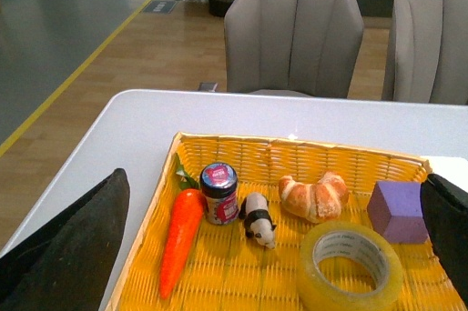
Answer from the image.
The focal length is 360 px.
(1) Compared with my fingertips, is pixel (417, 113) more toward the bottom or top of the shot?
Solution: top
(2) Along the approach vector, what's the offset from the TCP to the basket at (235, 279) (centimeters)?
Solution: 19.0 centimeters
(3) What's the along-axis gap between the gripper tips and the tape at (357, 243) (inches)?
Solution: 8.4 inches
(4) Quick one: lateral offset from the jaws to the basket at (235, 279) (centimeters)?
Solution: 1.1 centimeters to the left
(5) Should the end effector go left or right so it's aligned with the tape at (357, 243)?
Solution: right
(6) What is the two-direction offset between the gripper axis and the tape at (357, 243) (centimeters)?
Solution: 13.4 centimeters to the right and 28.6 centimeters down
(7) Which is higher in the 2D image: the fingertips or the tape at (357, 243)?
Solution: the fingertips
